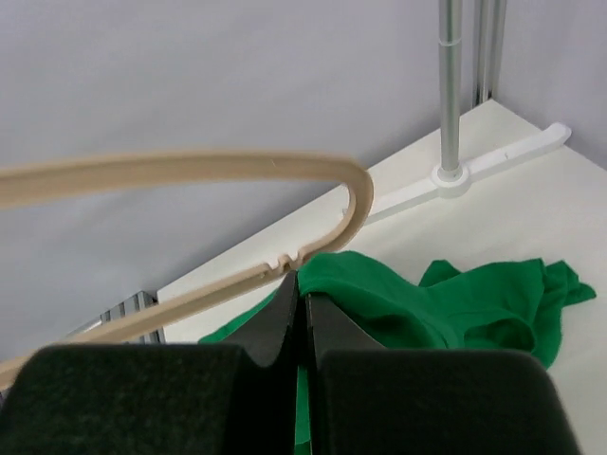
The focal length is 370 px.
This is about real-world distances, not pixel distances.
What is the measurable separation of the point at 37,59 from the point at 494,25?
2.020ft

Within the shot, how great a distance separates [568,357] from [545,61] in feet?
1.353

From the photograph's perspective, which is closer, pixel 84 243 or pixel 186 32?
pixel 186 32

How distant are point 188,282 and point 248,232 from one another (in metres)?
0.140

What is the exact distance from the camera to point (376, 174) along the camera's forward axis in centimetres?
66.0

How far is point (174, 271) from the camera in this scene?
2.227 feet

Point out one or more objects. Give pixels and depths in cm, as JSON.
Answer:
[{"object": "green cloth t-shirt", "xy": [455, 303], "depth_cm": 45.2}]

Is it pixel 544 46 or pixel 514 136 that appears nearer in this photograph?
pixel 544 46

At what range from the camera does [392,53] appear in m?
0.559

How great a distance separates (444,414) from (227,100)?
1.704 feet

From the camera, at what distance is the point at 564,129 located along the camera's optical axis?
562 millimetres

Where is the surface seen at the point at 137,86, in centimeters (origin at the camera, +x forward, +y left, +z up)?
(43.9, 20.3, 17.1)

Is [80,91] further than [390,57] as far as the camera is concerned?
No

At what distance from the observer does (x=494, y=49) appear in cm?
59.9

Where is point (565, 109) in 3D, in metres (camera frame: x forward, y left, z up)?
(0.547, -0.384, 0.180)

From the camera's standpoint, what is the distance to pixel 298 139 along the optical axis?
593 millimetres

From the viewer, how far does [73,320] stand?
65.7cm

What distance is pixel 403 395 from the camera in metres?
0.031
